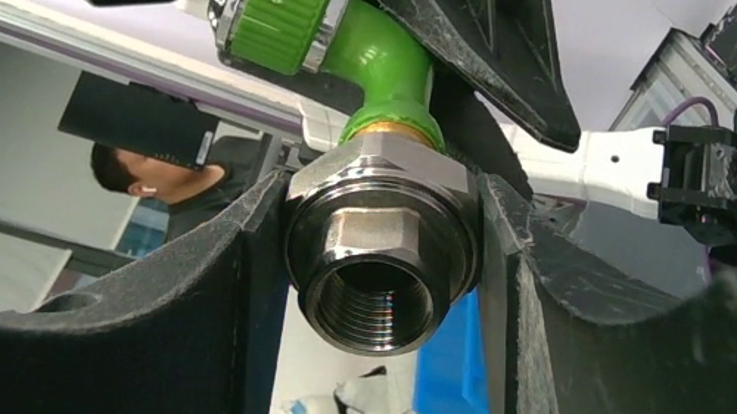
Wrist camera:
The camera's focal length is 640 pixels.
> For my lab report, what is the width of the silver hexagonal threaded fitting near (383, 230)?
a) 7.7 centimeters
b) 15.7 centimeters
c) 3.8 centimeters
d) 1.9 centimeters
c
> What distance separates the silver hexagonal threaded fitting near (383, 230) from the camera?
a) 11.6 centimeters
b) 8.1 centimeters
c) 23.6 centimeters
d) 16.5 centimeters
a
